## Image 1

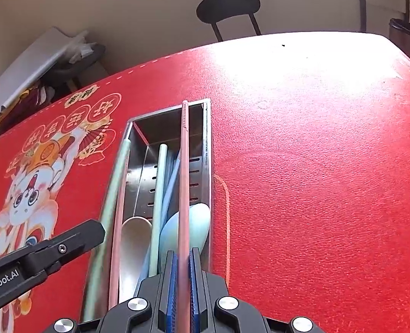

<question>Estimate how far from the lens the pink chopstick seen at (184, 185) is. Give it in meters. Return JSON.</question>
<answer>{"value_m": 0.14}</answer>
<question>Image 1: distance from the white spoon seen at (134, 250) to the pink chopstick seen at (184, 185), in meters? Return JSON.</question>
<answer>{"value_m": 0.08}</answer>
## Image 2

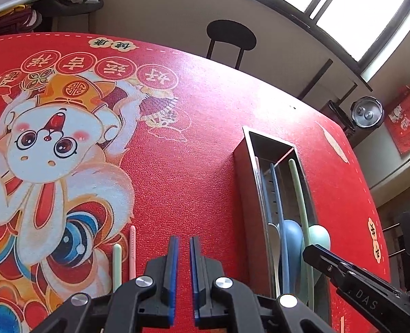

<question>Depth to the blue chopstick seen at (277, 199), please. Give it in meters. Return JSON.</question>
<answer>{"value_m": 0.25}</answer>
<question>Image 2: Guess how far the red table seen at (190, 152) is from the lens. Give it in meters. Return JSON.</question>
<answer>{"value_m": 0.26}</answer>
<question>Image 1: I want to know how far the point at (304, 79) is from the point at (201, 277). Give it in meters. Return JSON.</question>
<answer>{"value_m": 0.30}</answer>
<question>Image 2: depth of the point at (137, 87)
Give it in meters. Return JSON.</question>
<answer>{"value_m": 0.29}</answer>
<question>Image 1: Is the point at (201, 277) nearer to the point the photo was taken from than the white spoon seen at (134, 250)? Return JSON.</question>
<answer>{"value": true}</answer>
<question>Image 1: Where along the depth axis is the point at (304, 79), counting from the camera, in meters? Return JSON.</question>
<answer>{"value_m": 0.29}</answer>
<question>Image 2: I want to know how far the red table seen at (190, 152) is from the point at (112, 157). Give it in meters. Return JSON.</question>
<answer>{"value_m": 0.09}</answer>
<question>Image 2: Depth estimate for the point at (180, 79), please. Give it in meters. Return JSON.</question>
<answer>{"value_m": 0.35}</answer>
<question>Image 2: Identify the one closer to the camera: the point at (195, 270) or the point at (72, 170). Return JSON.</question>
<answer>{"value": "point at (195, 270)"}</answer>
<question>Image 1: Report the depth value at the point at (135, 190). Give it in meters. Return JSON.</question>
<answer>{"value_m": 0.23}</answer>
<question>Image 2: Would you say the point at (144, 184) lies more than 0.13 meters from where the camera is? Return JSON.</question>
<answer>{"value": true}</answer>
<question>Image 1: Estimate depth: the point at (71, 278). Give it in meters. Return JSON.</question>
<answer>{"value_m": 0.19}</answer>
